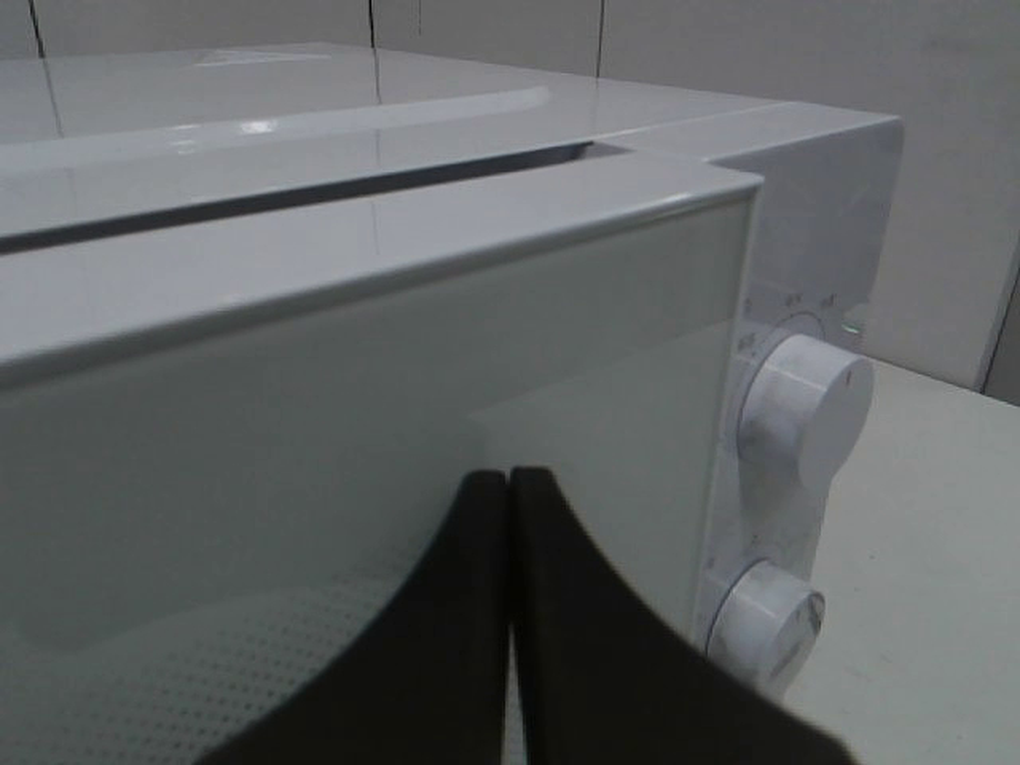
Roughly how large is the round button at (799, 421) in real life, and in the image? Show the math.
Real span ≈ 3.5 cm
Opposite edges: (778, 469), (833, 347)
Span in pixels = sqrt((833 - 778)^2 + (469 - 347)^2) = 134 px
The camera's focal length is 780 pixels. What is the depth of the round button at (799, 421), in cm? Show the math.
Distance = focal length * real span / span in pixels = 780 * 3.5 / 134 = 20.4 cm
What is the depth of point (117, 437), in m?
0.085
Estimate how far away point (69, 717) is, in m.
0.091
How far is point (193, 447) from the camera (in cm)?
9.1
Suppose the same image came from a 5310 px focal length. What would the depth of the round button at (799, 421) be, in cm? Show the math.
Distance = focal length * real span / span in pixels = 5310 * 3.5 / 134 = 138.7 cm
